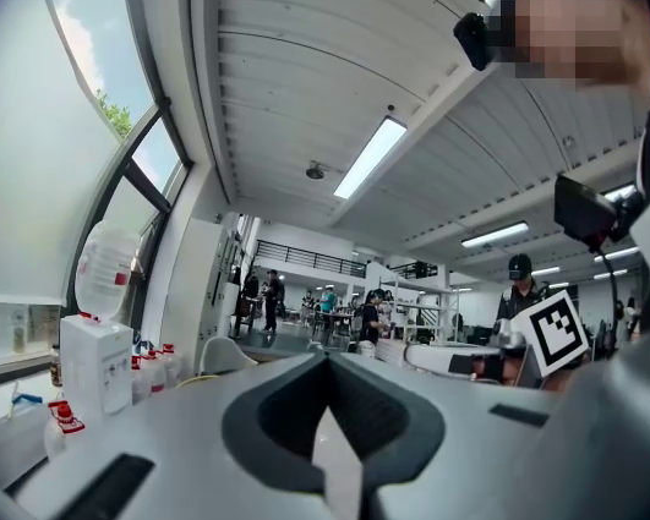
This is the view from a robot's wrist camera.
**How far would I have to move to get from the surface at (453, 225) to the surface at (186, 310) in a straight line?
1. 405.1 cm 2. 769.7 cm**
1

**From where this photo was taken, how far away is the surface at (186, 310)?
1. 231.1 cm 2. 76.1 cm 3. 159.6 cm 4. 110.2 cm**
3

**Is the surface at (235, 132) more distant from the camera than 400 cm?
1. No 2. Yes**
1

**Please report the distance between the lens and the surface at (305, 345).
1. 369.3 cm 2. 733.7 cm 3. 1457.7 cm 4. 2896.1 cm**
1

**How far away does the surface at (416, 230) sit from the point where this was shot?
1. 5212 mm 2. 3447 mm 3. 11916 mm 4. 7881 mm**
2

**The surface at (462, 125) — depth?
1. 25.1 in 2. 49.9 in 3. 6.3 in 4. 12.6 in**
2

